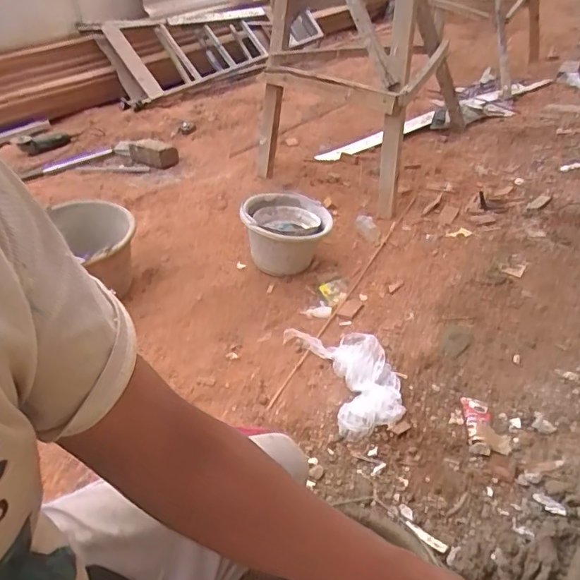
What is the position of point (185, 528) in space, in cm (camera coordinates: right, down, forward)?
(-8.0, 18.4, 39.7)

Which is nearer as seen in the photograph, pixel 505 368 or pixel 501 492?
pixel 501 492

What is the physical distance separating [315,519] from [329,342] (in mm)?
825

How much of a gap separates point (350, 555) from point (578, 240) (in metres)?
1.485

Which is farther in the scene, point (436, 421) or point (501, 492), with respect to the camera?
point (436, 421)

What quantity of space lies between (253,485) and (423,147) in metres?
2.343

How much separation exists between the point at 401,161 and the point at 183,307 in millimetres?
1444

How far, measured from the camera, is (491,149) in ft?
7.759

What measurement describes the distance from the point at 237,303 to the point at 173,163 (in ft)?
3.547

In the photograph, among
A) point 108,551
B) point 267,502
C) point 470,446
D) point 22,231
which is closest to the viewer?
point 22,231

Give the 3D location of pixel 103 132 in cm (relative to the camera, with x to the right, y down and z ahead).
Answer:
(-94.7, -80.0, 260.6)

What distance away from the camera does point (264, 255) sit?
4.639 feet

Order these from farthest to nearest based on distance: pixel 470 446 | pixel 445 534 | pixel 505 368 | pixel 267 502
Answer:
1. pixel 505 368
2. pixel 470 446
3. pixel 445 534
4. pixel 267 502

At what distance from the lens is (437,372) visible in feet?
3.702

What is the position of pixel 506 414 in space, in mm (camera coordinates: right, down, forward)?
(438, 251, 1036)

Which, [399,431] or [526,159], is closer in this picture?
[399,431]

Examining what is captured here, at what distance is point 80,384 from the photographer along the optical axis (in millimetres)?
299

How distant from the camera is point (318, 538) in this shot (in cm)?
42.3

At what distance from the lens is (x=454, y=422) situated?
3.302 ft

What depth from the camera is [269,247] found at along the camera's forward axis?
137.5 centimetres

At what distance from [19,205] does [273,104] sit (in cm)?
188.9

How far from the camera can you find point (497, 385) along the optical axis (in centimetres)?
109.7

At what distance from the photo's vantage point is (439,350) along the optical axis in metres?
1.181
